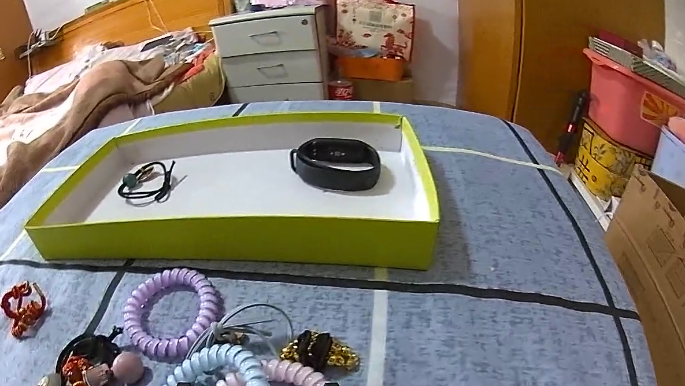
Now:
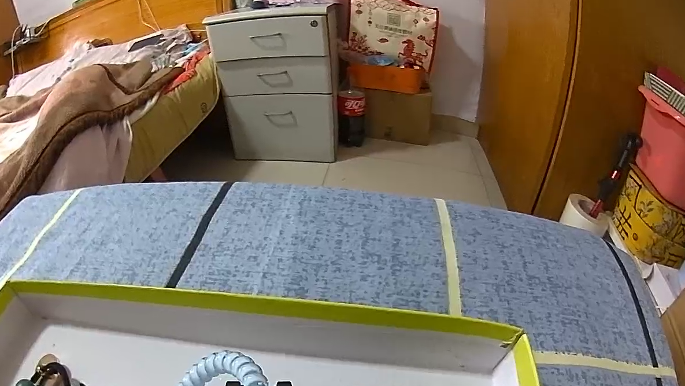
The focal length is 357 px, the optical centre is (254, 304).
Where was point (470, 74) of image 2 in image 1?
[448, 63]
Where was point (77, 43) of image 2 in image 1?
[89, 46]
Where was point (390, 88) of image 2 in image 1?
[375, 76]
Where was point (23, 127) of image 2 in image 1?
[52, 113]
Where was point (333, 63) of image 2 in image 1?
[322, 56]
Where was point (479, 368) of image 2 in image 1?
[389, 146]
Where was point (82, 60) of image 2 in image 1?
[99, 59]
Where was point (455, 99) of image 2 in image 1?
[435, 86]
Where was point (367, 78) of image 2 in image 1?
[354, 69]
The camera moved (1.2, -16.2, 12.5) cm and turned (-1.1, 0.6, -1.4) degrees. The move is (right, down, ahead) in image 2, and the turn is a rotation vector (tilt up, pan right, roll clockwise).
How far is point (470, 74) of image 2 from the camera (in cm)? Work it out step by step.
Same point in image 1: (448, 63)
Lens distortion: too large to triangulate
Estimated depth: about 106.3 cm
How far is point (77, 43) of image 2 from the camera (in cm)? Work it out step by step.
Same point in image 1: (89, 46)
Lens distortion: too large to triangulate
Estimated depth: about 132.4 cm
